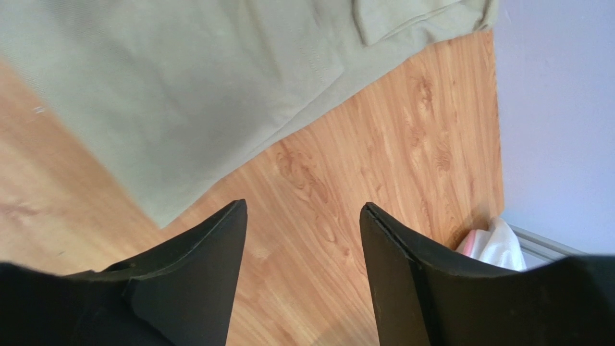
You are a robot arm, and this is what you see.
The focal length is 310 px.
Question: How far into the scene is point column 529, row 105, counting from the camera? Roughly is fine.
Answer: 44 cm

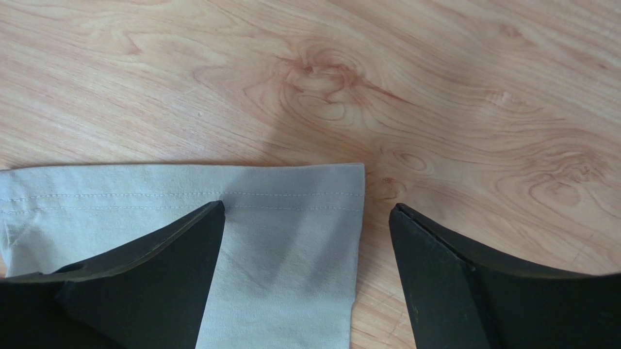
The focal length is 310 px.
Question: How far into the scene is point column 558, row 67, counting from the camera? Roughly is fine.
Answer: 13 cm

